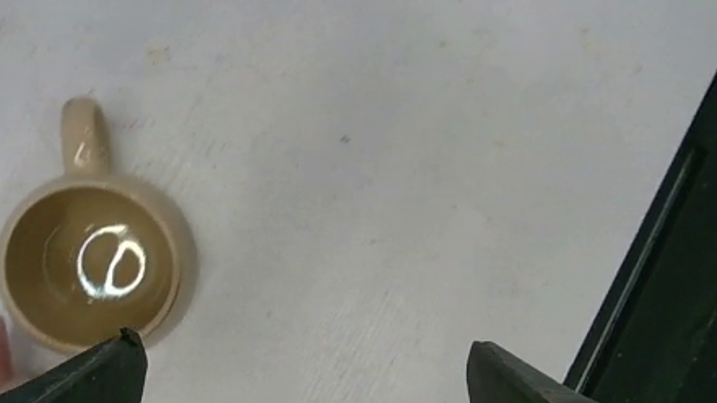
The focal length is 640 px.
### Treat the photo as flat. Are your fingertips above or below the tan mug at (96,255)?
below

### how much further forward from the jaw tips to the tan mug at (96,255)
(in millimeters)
171

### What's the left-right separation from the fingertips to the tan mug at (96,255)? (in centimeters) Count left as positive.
+13.4

